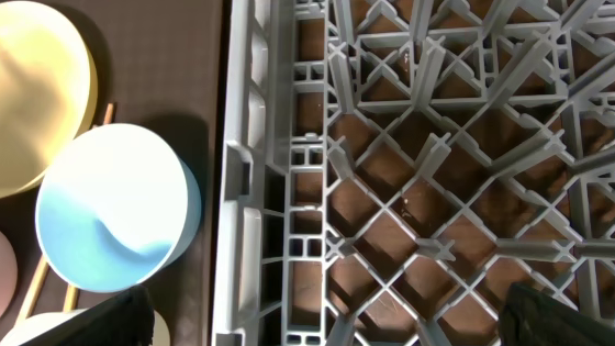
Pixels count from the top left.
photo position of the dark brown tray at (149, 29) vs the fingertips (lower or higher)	higher
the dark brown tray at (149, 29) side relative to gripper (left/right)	left
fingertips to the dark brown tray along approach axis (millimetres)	279
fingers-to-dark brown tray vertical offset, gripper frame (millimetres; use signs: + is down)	-67
